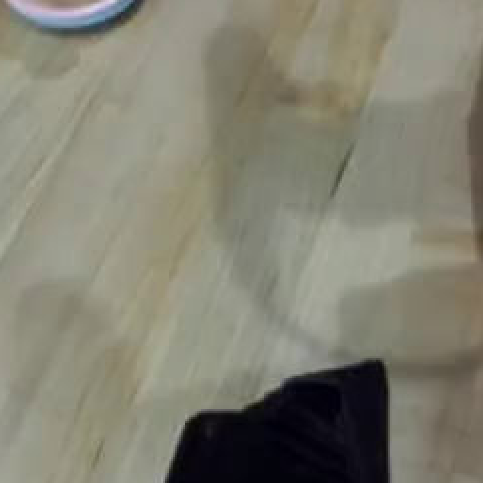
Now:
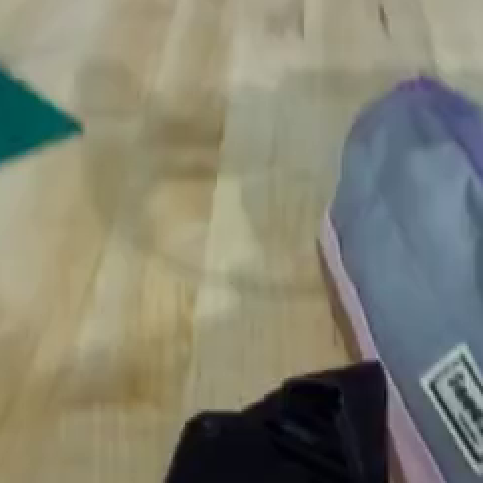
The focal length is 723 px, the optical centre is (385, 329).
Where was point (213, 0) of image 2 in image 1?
out of view
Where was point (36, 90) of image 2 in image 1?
out of view
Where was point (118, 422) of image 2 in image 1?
[314, 118]
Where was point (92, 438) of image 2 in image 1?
[295, 125]
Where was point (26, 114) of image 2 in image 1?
out of view
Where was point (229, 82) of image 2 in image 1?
out of view
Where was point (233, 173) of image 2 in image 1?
out of view
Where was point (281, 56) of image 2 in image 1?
out of view
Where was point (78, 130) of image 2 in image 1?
out of view
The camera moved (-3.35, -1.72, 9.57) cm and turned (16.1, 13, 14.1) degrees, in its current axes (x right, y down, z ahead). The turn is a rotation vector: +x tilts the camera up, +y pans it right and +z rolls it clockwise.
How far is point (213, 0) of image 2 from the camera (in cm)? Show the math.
In image 1: out of view, so can't triangulate
Depth ≈ 53.2 cm
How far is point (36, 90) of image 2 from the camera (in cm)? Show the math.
In image 1: out of view, so can't triangulate
Depth ≈ 42.6 cm
